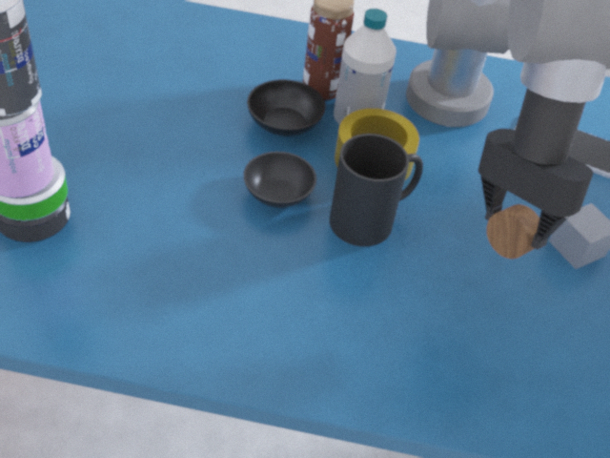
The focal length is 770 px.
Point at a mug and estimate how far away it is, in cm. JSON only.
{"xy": [370, 198], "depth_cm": 87.7}
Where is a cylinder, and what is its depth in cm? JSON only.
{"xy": [513, 231], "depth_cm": 79.3}
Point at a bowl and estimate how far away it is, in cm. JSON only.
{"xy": [279, 178], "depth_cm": 99.9}
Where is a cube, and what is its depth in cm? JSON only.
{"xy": [583, 237], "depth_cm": 91.5}
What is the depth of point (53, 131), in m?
1.027
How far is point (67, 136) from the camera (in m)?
1.022
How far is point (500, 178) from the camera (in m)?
0.773
